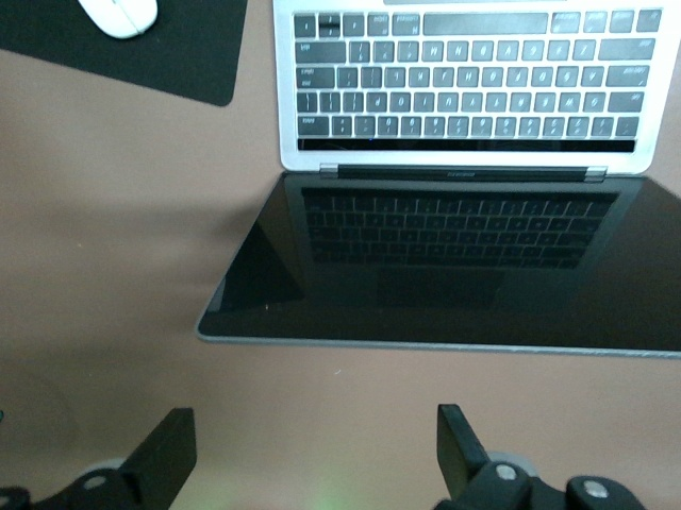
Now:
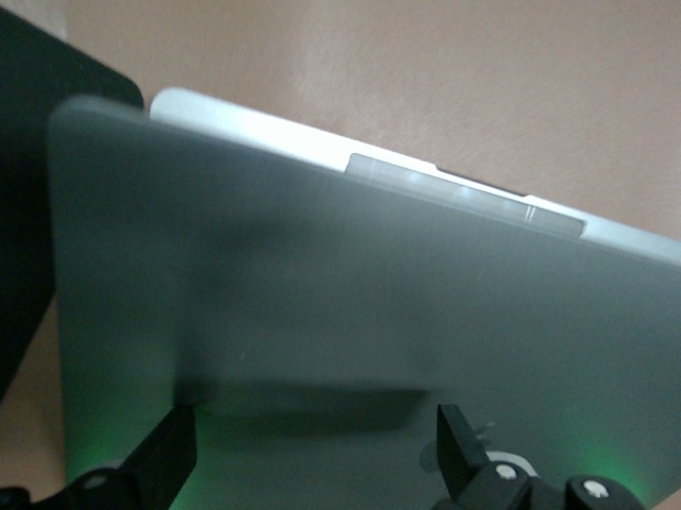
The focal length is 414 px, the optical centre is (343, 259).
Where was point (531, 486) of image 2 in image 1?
on the gripper
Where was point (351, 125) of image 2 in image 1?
out of view
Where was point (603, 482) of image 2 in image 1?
on the gripper
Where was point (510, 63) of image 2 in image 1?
out of view
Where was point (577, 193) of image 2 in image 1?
out of view
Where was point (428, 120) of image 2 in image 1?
out of view
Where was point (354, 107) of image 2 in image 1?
out of view
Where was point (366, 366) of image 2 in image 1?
out of view
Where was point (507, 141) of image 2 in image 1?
out of view
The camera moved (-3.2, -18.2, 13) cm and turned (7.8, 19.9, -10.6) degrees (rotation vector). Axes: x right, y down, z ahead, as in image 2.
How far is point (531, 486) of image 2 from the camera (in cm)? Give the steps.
In image 1: it moves with the camera, so can't triangulate
Depth by eye ~ 10.0 cm
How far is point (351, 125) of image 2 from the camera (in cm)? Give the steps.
In image 1: out of view, so can't triangulate
Depth by eye ~ 19.2 cm
